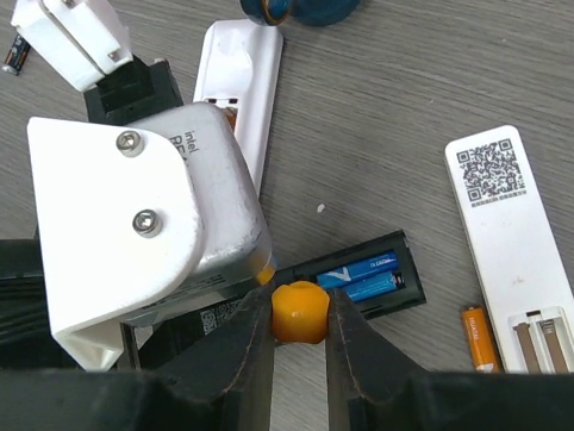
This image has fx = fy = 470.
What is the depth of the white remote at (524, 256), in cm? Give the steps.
Actual size ≈ 3.7 cm
Opposite edges: (476, 273), (556, 246)
Apparent size = √((556 − 476)² + (273 − 246)²) = 84 px
Distance = focal length × actual size / apparent size = 470 × 3.7 / 84 = 20.7 cm
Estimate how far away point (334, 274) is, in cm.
24.3
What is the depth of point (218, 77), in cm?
27.3
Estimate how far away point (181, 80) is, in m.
0.305
